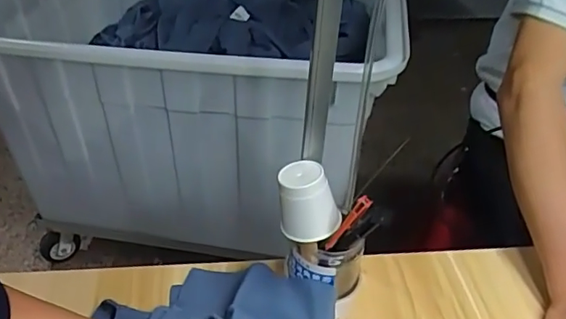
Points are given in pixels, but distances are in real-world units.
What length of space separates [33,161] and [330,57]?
3.078 ft

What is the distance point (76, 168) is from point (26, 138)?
0.433 feet

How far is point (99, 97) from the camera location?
3.301 ft

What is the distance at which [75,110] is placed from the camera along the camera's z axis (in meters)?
1.048

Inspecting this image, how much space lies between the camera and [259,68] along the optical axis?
2.978 feet

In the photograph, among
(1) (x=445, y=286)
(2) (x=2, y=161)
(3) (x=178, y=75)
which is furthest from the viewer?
(2) (x=2, y=161)

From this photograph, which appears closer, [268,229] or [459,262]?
[459,262]

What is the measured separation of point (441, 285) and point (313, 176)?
247 millimetres

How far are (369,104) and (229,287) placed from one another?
567mm

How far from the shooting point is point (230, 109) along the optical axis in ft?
3.330

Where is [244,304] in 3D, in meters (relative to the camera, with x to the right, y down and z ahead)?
(-0.040, 0.146, 0.526)

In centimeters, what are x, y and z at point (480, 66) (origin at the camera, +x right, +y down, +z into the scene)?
(34.4, -16.4, 97.0)

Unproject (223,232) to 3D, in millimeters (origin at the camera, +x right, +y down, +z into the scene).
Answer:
(-151, 184, 1303)

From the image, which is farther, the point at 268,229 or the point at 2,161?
the point at 2,161

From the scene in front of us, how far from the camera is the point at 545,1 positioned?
68.6cm

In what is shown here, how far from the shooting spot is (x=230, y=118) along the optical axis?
1041 mm

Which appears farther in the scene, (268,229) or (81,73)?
(268,229)

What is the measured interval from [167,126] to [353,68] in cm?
40.3

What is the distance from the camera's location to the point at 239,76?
934mm

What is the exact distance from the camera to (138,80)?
3.132 ft

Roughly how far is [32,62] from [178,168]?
1.263 feet

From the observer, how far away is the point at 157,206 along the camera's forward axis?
1255 millimetres

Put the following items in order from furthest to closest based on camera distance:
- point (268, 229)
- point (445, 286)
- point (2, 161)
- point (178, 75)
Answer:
point (2, 161), point (268, 229), point (178, 75), point (445, 286)
